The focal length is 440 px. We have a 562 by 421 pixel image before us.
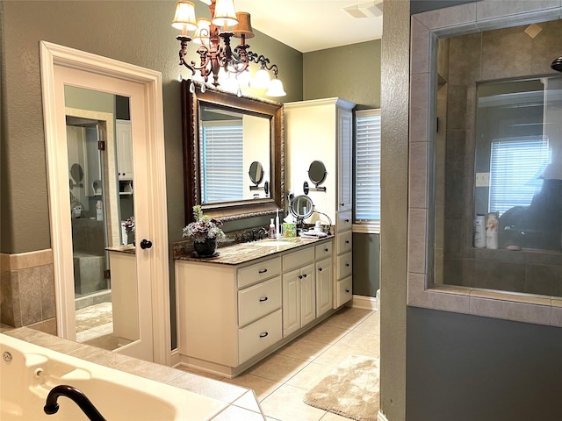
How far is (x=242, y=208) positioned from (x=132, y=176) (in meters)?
1.19

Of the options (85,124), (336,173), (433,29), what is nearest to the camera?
(433,29)

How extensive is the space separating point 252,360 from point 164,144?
1.69 m

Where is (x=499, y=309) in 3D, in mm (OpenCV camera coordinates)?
(946, 428, 1896)

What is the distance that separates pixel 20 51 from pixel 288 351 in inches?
107

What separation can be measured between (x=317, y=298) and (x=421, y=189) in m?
2.20

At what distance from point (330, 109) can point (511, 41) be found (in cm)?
180

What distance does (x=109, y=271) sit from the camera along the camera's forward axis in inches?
109

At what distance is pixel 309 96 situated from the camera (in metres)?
4.80

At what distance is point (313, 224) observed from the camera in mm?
4395

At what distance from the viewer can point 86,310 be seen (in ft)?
8.66

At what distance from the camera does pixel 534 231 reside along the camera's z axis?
2.77 metres

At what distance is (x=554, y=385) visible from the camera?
5.96 ft

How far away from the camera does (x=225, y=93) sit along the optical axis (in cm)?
359

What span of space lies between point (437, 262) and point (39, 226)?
2090mm

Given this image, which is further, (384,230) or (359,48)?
(359,48)

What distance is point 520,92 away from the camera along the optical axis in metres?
2.76

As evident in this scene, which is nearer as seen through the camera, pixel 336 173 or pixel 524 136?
pixel 524 136

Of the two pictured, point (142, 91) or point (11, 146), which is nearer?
point (11, 146)

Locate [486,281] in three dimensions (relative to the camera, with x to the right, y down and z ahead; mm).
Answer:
(1166, 402, 2488)

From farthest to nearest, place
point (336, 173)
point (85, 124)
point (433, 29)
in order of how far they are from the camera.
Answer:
point (336, 173)
point (85, 124)
point (433, 29)

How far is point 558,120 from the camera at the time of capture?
271cm

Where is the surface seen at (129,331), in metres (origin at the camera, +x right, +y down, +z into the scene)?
(-1.01, 0.81, 2.92)
